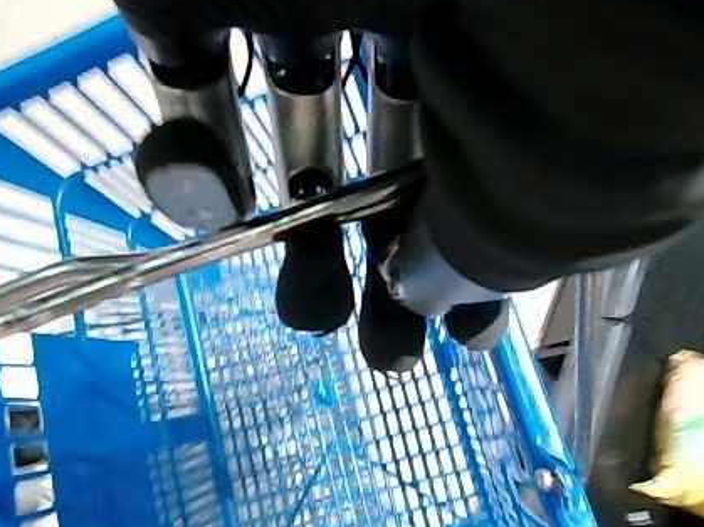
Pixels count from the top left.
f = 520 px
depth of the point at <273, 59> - 11.0 cm
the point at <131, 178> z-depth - 32.4 cm
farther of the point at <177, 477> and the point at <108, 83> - The point at <177, 477>
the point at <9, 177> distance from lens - 28.4 cm
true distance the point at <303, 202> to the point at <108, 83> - 21.7 cm
